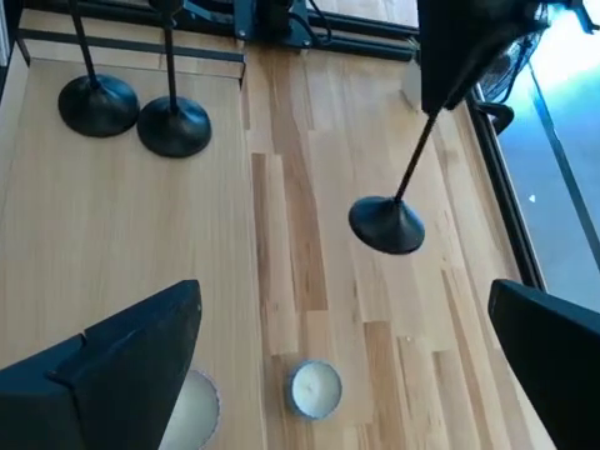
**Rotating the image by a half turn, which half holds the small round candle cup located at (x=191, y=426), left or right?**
right

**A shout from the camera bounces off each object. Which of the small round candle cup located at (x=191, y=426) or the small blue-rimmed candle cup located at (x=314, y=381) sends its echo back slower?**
the small blue-rimmed candle cup

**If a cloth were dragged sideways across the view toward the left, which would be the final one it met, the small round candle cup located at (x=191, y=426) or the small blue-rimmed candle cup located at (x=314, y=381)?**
the small round candle cup

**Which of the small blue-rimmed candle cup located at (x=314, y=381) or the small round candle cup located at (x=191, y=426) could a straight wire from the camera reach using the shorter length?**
the small round candle cup

